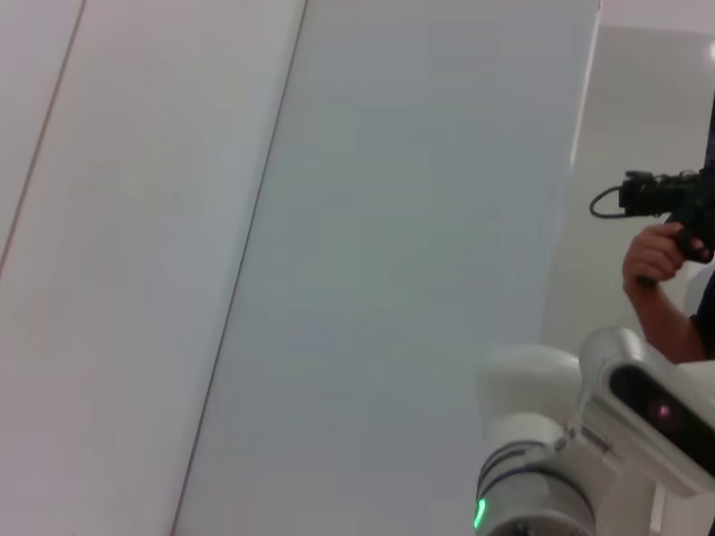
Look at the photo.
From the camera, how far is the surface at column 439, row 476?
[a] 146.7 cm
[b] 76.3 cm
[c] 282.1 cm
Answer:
b
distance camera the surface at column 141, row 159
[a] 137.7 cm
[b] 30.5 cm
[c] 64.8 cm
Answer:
c
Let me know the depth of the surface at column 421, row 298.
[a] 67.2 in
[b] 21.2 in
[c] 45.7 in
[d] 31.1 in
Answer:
d
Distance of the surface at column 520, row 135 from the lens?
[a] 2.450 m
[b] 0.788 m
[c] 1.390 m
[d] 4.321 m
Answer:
b
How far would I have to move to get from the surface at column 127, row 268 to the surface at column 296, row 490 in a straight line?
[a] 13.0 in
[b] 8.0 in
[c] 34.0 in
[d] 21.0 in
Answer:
a
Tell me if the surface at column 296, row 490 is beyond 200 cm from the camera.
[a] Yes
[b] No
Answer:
b
